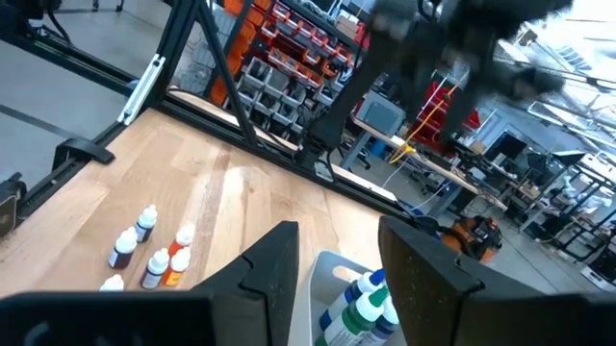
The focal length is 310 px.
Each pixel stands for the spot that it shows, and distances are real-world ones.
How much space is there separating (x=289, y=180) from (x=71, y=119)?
1.711m

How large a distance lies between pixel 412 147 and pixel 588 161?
10.564 feet

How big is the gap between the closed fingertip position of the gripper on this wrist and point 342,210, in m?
0.617

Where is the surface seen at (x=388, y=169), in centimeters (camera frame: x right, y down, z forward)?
(103.7, -7.0, 412.0)

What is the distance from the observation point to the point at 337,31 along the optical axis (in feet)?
6.826

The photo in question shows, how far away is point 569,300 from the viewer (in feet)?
0.123

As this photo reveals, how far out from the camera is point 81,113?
1840mm

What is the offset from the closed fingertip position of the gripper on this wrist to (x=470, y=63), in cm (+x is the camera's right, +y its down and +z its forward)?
(13.6, -12.0, 17.4)

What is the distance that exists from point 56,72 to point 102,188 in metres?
2.304

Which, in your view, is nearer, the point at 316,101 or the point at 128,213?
the point at 128,213

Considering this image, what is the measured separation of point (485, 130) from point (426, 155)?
8.761 feet

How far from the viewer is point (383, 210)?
839mm

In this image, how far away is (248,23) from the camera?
2.202 metres

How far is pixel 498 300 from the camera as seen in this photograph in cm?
5.0

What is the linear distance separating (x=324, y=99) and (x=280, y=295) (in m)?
2.221

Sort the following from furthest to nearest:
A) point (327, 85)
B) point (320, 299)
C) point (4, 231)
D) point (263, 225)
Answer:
point (327, 85)
point (263, 225)
point (320, 299)
point (4, 231)

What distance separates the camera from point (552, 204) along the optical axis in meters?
4.246

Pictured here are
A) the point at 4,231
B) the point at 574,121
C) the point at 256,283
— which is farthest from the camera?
the point at 574,121

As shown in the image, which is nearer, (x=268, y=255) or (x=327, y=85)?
(x=268, y=255)

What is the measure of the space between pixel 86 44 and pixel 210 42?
254.9 centimetres

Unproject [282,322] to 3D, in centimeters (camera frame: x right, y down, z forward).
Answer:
(-0.7, 3.6, 7.7)

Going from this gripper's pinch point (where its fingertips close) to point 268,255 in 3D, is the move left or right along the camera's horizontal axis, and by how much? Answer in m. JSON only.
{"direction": "left", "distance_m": 0.020}

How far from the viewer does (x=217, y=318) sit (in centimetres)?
3.6

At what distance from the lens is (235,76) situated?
2247 mm

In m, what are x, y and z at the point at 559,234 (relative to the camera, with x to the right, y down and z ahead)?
(3.463, 0.820, 4.279)

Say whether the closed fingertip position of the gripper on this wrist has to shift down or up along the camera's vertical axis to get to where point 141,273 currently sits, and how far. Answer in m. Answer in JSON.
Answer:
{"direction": "down", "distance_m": 0.086}

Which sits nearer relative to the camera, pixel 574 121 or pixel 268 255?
pixel 268 255
